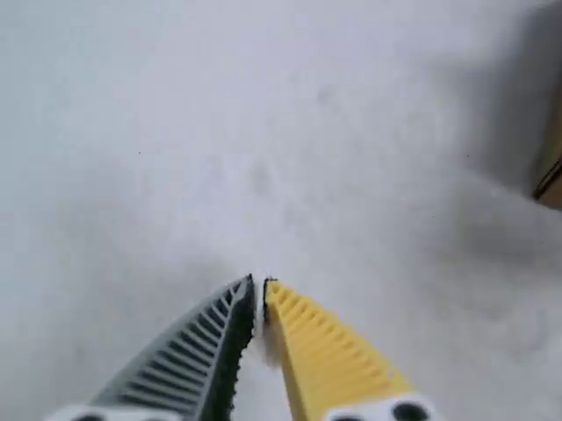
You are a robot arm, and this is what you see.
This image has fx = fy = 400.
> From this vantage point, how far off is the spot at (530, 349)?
15.1 centimetres
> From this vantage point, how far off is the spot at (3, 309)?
18.3 centimetres
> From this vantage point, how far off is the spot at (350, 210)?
18.6 centimetres
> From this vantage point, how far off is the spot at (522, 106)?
20.2 centimetres
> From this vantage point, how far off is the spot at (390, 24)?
23.9 centimetres
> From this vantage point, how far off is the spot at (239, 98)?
22.5 centimetres
